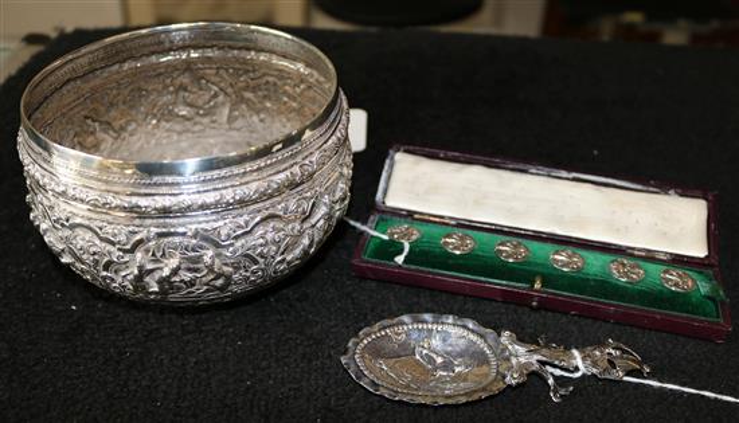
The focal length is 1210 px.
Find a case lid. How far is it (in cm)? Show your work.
Position in the image: (551, 203)
Opposite edges: (382, 176), (715, 230)
Size in pixels = √((715 - 382)² + (230 - 176)²) = 337 px
Physical size ≈ 20.0 cm
Depth = focal length × physical size / size in pixels = 1210 × 20.0 / 337 = 71.8 cm
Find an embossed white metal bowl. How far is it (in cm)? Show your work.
Position in the image: (187, 160)
Opposite edges: (26, 173), (348, 144)
Size in pixels = √((348 - 26)² + (173 - 144)²) = 323 px
Physical size ≈ 16.2 cm
Depth = focal length × physical size / size in pixels = 1210 × 16.2 / 323 = 60.7 cm
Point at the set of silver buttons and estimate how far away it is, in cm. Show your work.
Position in the image: (556, 257)
Opposite edges: (387, 230), (693, 284)
Size in pixels = √((693 - 387)² + (284 - 230)²) = 311 px
Physical size ≈ 17.4 cm
Depth = focal length × physical size / size in pixels = 1210 × 17.4 / 311 = 67.7 cm
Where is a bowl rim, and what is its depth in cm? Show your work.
Position in the image: (192, 161)
Opposite edges: (20, 126), (337, 94)
Size in pixels = √((337 - 20)² + (126 - 94)²) = 319 px
Physical size ≈ 14.9 cm
Depth = focal length × physical size / size in pixels = 1210 × 14.9 / 319 = 56.5 cm
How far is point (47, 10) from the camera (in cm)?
89.3
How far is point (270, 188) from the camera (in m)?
0.580
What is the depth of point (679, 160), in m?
0.801
